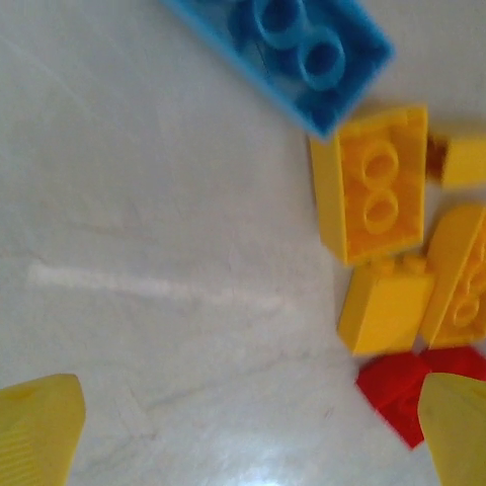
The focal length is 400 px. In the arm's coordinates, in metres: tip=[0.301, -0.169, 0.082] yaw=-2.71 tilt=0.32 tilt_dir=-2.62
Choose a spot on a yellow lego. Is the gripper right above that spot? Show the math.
Yellow lego: at (370, 169)
Spot straight below the gripper: (195, 271)
Error right in the image ≈ 0.056 m
Error up in the image ≈ 0.039 m
Image right, in the arm's axes = (cos(yaw), sin(yaw)) = (cos(-2.71), sin(-2.71)) = (-0.908, -0.418)
Image up, in the arm's axes = (-sin(yaw), cos(yaw)) = (0.418, -0.908)
Move = error right × image right + error up × image up = 0.056 × (-0.908, -0.418) + 0.039 × (0.418, -0.908) = (-0.035, -0.059) m
New position = tip + move = (0.301, -0.169) + (-0.035, -0.059) = (0.266, -0.228) m
Length of the move = √((-0.035)² + (-0.059)²) = 0.069 m
Lined up (within 0.02 m)? 0.069 ≥ 0.02, so no
